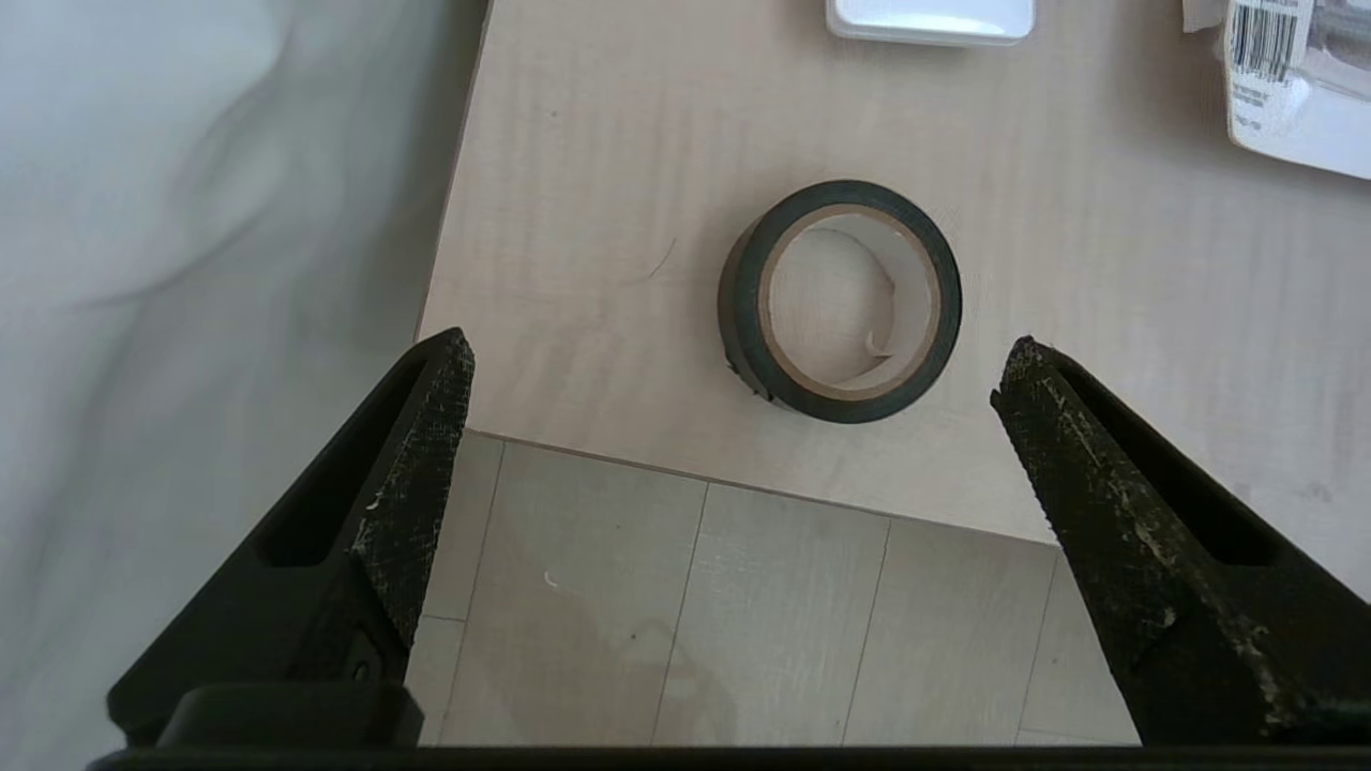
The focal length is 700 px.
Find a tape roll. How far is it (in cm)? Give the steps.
Location: (849, 207)
Edges: (727, 261), (956, 337)
Size in pixels = √((956 - 727)² + (337 - 261)²) = 241 px
Physical size ≈ 5.8 cm
Depth = focal length × physical size / size in pixels = 700 × 5.8 / 241 = 16.8 cm
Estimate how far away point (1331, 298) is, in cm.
19.8
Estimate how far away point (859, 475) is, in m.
0.183
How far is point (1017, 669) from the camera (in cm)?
78.7
